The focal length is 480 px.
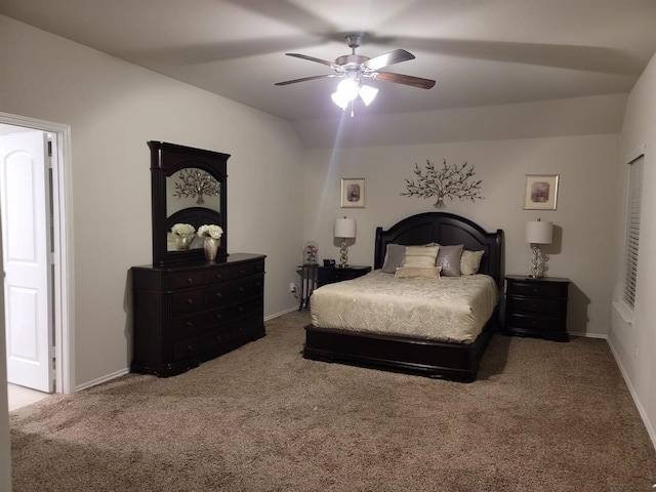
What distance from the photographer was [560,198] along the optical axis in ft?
18.7

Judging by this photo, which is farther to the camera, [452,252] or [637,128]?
[452,252]

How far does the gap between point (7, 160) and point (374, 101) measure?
357cm

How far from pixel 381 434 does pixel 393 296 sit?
143 centimetres

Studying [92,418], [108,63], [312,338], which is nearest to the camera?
[92,418]

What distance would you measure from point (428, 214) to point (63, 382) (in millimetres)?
4495

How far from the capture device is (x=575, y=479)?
254cm

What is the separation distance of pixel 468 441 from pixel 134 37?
3.59 m

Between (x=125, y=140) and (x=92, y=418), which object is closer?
(x=92, y=418)

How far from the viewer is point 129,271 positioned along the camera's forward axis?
4.14 metres

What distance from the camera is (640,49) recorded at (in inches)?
138

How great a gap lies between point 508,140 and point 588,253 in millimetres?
1647

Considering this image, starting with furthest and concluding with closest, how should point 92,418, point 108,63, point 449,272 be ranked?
point 449,272, point 108,63, point 92,418

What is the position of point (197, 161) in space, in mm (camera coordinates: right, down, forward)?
(-1321, -855, 4801)

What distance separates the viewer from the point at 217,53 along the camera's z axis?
3777mm

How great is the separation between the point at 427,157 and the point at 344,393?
145 inches

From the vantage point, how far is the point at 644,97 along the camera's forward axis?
13.1 ft

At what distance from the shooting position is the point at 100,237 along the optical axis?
3873mm

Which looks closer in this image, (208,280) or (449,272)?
(208,280)

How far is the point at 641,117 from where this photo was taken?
410 cm

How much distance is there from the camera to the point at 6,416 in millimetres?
1711

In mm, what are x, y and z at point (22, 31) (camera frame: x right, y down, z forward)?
(-2066, -1450, 3207)

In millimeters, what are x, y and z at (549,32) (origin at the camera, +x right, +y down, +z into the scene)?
(1497, -1442, 3205)
